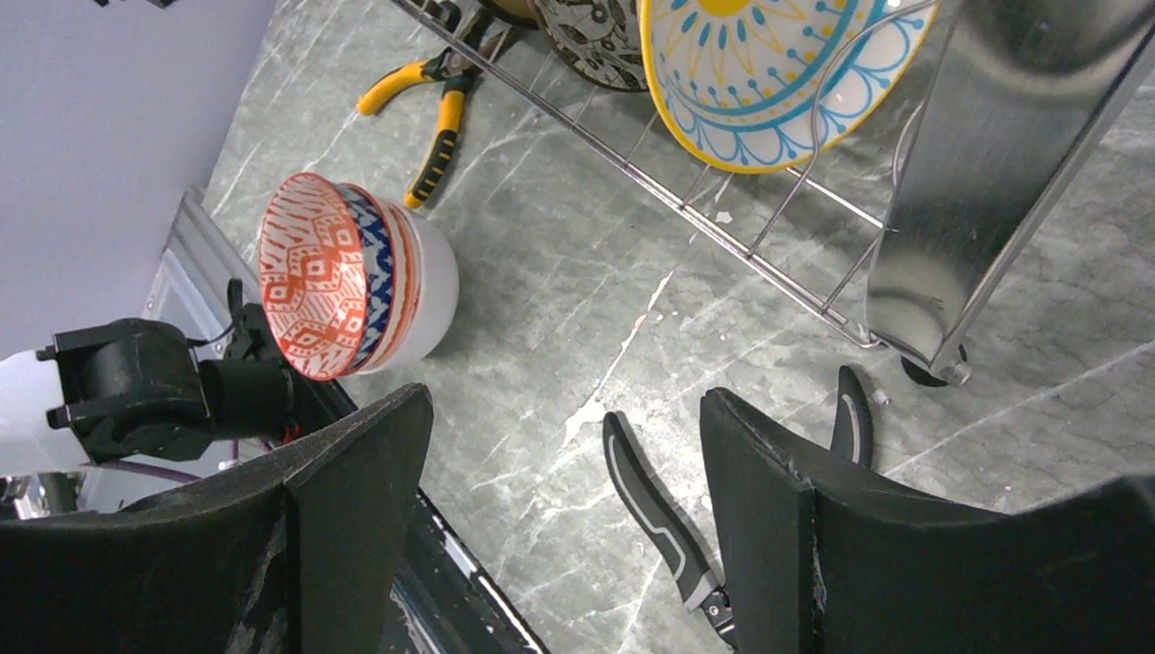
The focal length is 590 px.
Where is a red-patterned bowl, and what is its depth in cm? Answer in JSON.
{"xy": [311, 271], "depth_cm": 38.5}
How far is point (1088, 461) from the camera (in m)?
0.214
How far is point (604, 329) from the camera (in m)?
0.333
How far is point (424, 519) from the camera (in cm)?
39.9
